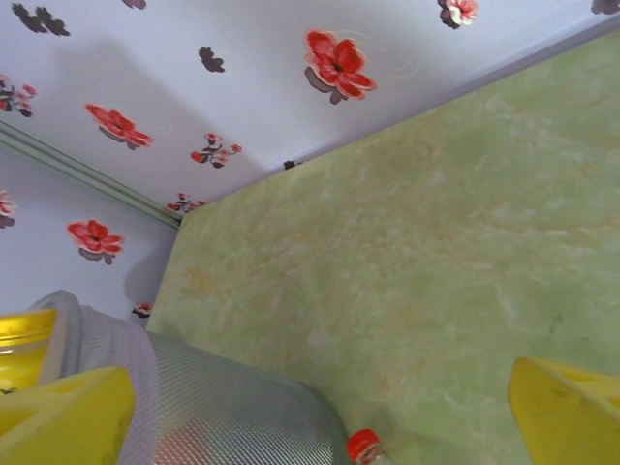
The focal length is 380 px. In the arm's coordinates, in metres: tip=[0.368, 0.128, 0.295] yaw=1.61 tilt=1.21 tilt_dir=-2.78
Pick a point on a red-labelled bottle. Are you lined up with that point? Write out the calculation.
Red-labelled bottle: pixel (364, 448)
Spot straight below the gripper: below the picture
Offset right in the picture: about -0.150 m
Offset up in the picture: about 0.023 m
Picture right, in the arm's axes = (cos(yaw), sin(yaw)) = (cos(1.61), sin(1.61)) = (-0.039, 0.999)
Picture up, in the arm's axes = (-sin(yaw), cos(yaw)) = (-0.999, -0.039)
Move = offset right * picture right + offset up * picture up = -0.150 * (-0.039, 0.999) + 0.023 * (-0.999, -0.039) = (-0.017, -0.151) m
New position = tip + move = (0.368, 0.128) + (-0.017, -0.151) = (0.351, -0.023) m
Distance to move = sqrt((-0.017)^2 + (-0.151)^2) = 0.152 m
Lined up (within 0.02 m)? 0.152 >= 0.02, so no
